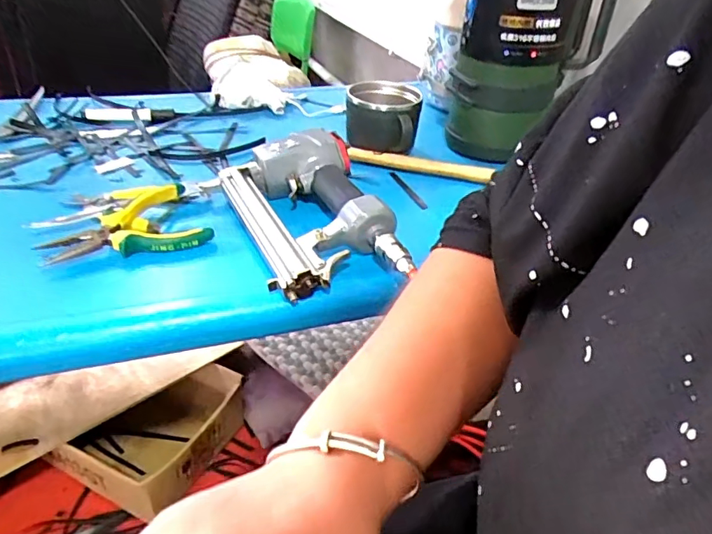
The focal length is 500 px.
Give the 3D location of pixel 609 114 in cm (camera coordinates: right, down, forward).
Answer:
(10.7, -6.4, 21.2)

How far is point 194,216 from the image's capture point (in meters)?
0.567

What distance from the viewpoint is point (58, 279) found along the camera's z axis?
0.456 m

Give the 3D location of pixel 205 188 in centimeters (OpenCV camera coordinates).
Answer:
(-17.4, -9.1, 57.9)

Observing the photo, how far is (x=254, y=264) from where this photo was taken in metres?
0.495

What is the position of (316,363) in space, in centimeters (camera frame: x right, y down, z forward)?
(-7.1, 17.2, 89.2)

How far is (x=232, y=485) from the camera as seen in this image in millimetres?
209

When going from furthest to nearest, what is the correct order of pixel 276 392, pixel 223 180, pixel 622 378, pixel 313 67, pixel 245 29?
pixel 245 29 > pixel 313 67 > pixel 276 392 > pixel 223 180 > pixel 622 378

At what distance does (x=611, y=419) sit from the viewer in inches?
5.89

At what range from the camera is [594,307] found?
19.0 cm

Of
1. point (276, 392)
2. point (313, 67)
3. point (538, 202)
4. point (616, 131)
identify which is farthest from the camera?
point (313, 67)

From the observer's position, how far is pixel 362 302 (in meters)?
0.470

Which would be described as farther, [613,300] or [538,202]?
[538,202]

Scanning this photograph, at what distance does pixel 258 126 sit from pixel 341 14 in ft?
3.483

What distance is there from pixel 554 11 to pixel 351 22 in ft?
3.673

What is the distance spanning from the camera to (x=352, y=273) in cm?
48.5

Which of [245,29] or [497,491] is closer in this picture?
[497,491]

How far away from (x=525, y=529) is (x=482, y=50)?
2.048ft

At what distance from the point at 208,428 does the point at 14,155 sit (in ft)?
1.558

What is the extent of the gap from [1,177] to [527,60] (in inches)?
26.36

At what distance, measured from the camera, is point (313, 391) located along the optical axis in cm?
87.6

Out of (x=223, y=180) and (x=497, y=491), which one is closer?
(x=497, y=491)

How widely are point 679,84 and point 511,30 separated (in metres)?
0.501
